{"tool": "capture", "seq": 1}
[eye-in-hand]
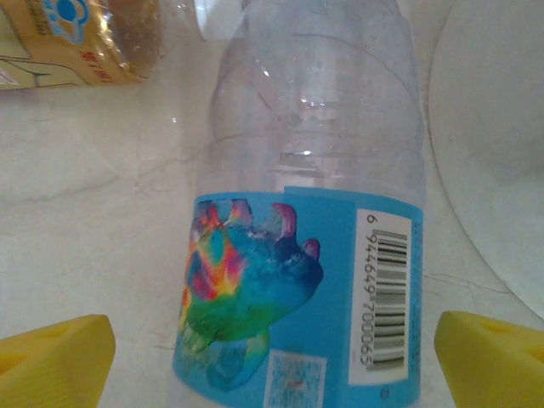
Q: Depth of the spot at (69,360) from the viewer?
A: 7.4 cm
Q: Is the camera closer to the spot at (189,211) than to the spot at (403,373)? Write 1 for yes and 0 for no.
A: 0
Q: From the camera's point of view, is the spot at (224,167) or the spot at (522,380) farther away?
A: the spot at (224,167)
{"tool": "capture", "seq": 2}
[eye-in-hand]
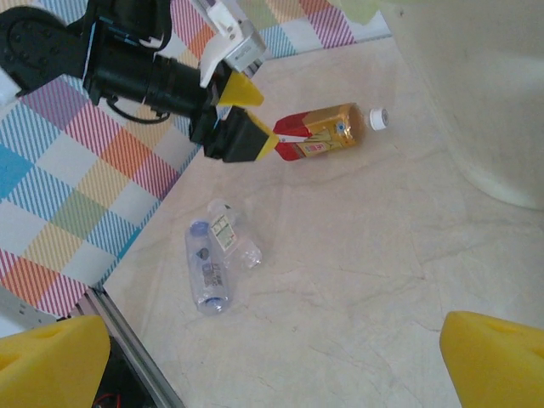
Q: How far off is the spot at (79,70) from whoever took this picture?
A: 30.4 cm
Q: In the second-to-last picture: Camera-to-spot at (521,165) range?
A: 13.9 cm
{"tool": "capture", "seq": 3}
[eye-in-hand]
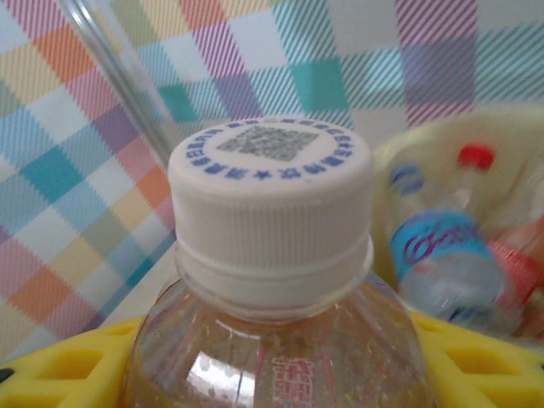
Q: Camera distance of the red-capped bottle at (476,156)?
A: 34.9 cm
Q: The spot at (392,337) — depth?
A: 6.9 cm
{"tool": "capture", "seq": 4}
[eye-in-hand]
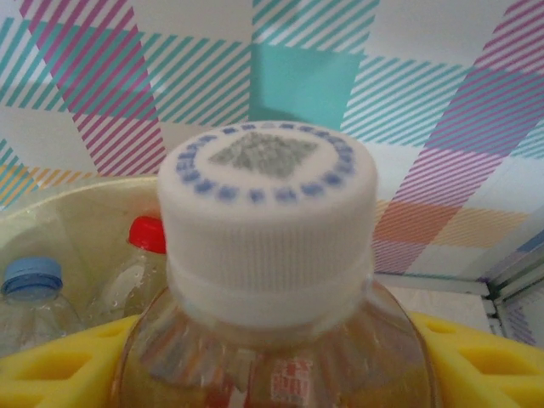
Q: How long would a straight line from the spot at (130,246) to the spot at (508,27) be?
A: 31.8 cm
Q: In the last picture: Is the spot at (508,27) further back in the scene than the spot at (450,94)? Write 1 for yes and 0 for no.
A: 0
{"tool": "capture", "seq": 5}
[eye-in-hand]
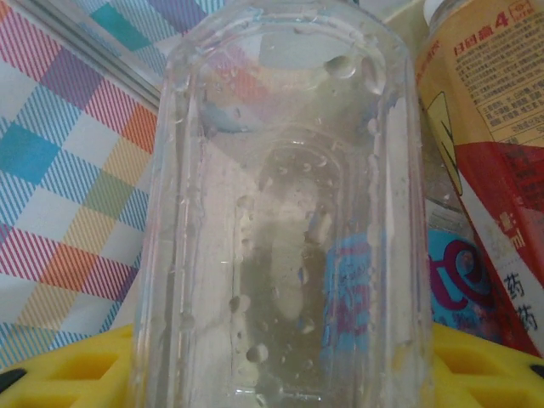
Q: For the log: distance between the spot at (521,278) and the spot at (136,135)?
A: 80.0 cm
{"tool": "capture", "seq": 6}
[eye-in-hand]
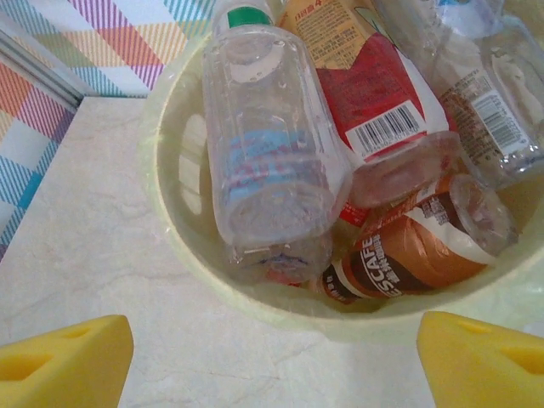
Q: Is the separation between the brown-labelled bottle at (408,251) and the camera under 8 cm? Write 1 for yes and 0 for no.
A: 0
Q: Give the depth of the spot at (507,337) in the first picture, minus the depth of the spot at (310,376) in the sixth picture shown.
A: -35.0 cm
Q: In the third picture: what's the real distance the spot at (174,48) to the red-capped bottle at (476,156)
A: 55.1 cm
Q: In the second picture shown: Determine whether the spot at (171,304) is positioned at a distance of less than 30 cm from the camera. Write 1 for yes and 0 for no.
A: 0
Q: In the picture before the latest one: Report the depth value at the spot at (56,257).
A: 68.8 cm
